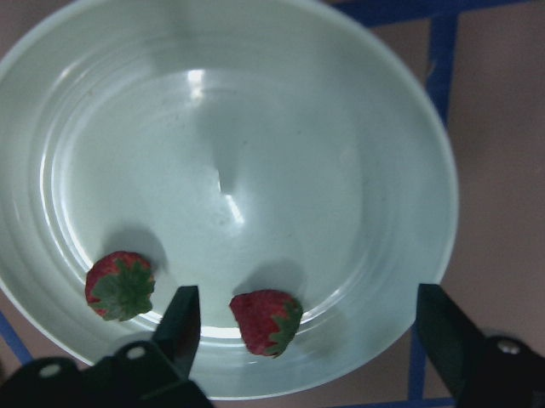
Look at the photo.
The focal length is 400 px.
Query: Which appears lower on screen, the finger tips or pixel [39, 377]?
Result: pixel [39, 377]
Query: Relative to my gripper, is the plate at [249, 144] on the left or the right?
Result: left
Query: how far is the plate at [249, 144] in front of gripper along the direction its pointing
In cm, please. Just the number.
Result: 1.9
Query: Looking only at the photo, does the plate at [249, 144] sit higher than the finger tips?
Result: yes
